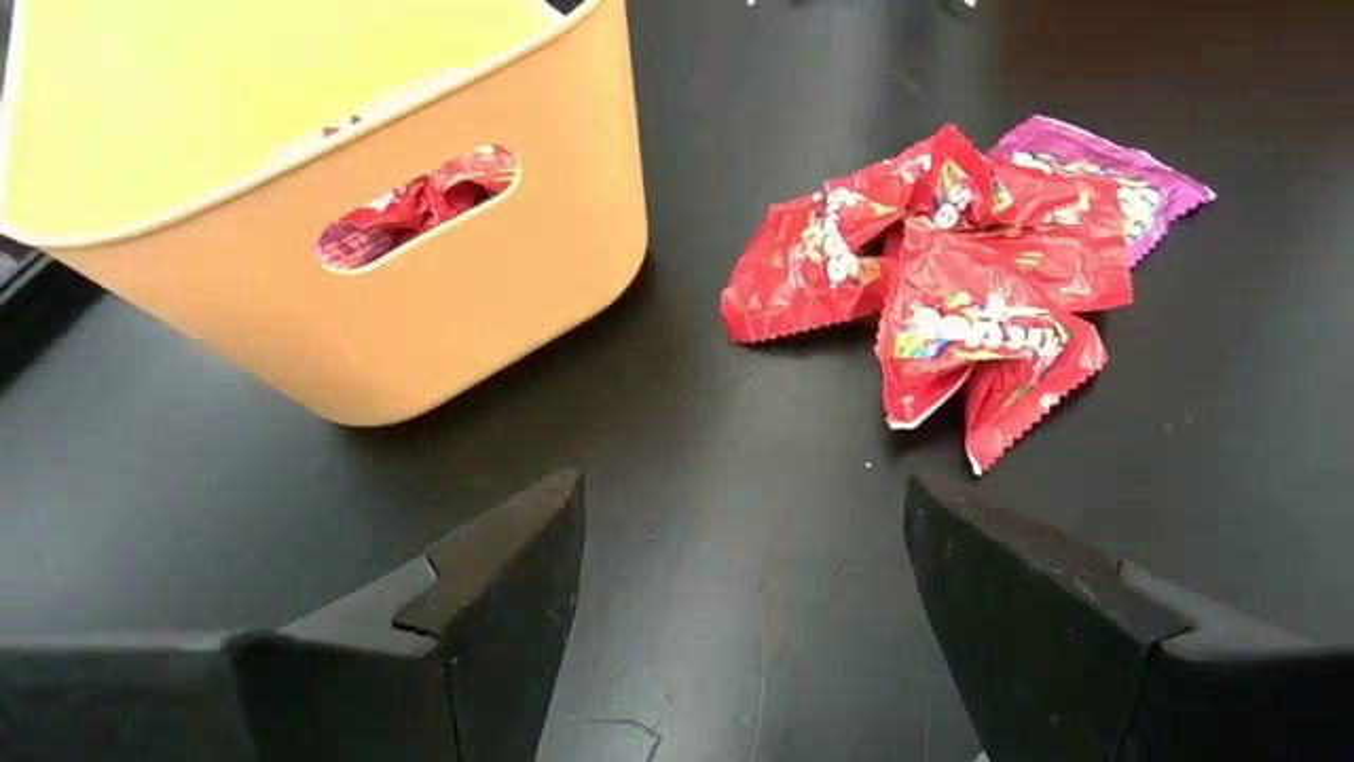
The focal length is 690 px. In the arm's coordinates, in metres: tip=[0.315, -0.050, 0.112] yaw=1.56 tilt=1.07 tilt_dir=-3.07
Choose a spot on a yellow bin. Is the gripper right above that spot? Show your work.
Yellow bin: pixel (318, 191)
Spot straight below the gripper: (777, 704)
Error right in the image ≈ -0.101 m
Error up in the image ≈ 0.092 m
Image right, in the arm's axes = (cos(yaw), sin(yaw)) = (cos(1.56), sin(1.56)) = (0.011, 1.000)
Image up, in the arm's axes = (-sin(yaw), cos(yaw)) = (-1.000, 0.011)
Move = error right * image right + error up * image up = -0.101 * (0.011, 1.000) + 0.092 * (-1.000, 0.011) = (-0.093, -0.100) m
Goal = tip + move = (0.315, -0.050) + (-0.093, -0.100) = (0.222, -0.150) m
Length of the move = sqrt((-0.093)^2 + (-0.100)^2) = 0.137 m
Lined up (within 0.02 m)? 0.137 >= 0.02, so no
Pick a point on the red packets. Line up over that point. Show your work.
Red packets: pixel (929, 276)
Spot straight below the gripper: (777, 704)
Error right in the image ≈ 0.062 m
Error up in the image ≈ 0.116 m
Image right, in the arm's axes = (cos(yaw), sin(yaw)) = (cos(1.56), sin(1.56)) = (0.011, 1.000)
Image up, in the arm's axes = (-sin(yaw), cos(yaw)) = (-1.000, 0.011)
Move = error right * image right + error up * image up = 0.062 * (0.011, 1.000) + 0.116 * (-1.000, 0.011) = (-0.115, 0.063) m
Goal = tip + move = (0.315, -0.050) + (-0.115, 0.063) = (0.200, 0.013) m
Length of the move = sqrt((-0.115)^2 + 0.063^2) = 0.131 m
Lined up already (within 0.02 m)? 0.131 >= 0.02, so no
